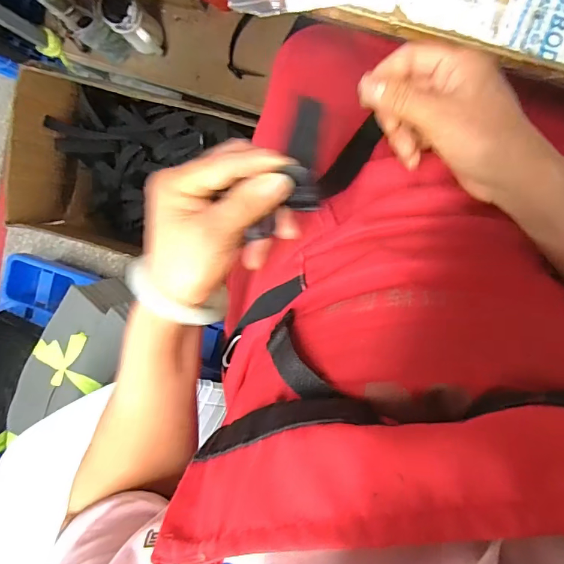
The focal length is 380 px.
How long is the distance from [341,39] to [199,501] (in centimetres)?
45.6

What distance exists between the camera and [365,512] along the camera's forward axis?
0.144 meters

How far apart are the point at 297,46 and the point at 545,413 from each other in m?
0.444

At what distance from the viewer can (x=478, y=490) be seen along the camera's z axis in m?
0.135

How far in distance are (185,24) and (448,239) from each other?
88.6 cm

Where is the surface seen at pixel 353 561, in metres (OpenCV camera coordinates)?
(0.028, 0.107, 0.146)

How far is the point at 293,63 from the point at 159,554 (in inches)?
18.27

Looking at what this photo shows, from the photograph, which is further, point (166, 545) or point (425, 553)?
point (166, 545)

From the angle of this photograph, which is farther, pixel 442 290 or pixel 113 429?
pixel 113 429

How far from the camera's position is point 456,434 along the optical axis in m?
0.147

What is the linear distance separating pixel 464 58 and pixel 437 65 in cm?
1.7

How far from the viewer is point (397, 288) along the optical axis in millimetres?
265

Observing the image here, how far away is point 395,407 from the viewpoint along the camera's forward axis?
207mm

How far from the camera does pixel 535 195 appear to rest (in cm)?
22.9

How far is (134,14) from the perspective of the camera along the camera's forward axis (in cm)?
79.9

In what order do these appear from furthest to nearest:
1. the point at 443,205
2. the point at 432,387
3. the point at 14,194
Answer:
the point at 14,194 → the point at 443,205 → the point at 432,387

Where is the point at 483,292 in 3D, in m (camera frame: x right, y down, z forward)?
(0.135, 0.007, 0.243)

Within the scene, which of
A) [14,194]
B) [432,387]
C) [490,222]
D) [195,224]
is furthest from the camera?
[14,194]

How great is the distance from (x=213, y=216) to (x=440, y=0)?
0.903 feet

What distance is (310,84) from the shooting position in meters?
0.444

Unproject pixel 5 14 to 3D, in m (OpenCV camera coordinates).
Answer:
(-0.570, -0.560, 0.854)

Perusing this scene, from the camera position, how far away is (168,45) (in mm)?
913
